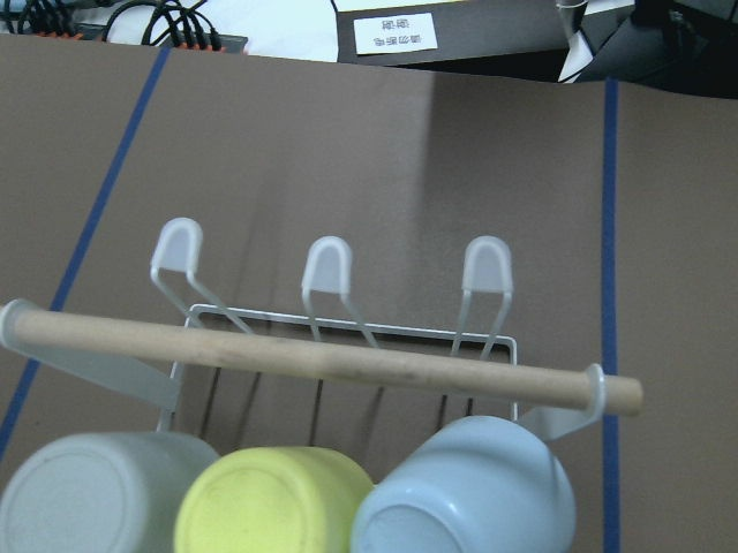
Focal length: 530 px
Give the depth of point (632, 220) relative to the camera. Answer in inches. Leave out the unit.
15.8
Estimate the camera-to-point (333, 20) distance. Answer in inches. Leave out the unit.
24.9
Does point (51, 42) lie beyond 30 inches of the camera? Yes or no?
No.
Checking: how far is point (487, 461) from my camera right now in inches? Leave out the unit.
8.2
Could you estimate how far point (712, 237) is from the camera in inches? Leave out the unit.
15.5
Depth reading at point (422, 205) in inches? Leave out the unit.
16.4
